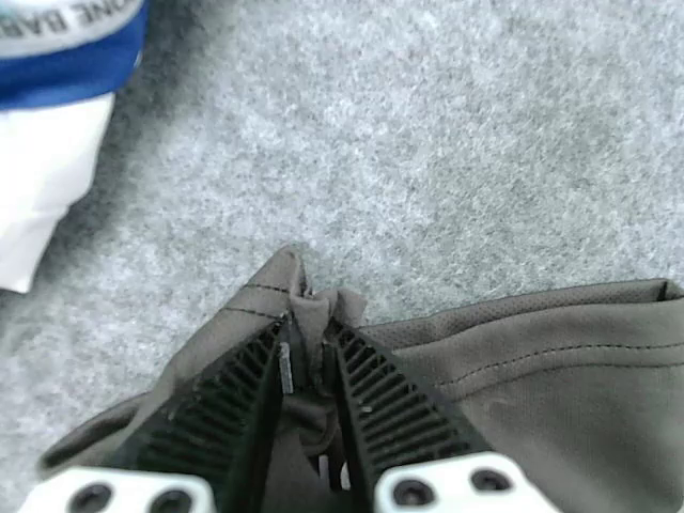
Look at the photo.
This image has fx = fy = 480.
distance camera the point at (405, 410)
Report lengths in mm. A rough figure will do.
=> ~92mm
What's the depth of the point at (317, 400) in this frame, in mm? A rough figure will do.
=> ~126mm
How far away does the point at (476, 366) sit from the point where this was shot, in mm? A rough figure will do.
=> ~134mm
What distance separates the point at (190, 47) from the camera, in mm? A rough figure will do.
=> ~115mm
depth from camera for the point at (624, 103)
Report lengths in mm. A rough figure will do.
=> ~137mm
what is distance of the point at (566, 375) to the camera
Report lengths in mm. A rough figure will do.
=> ~139mm
Estimate depth: the point at (241, 325). Report lengths in mm. A rough figure will do.
=> ~122mm
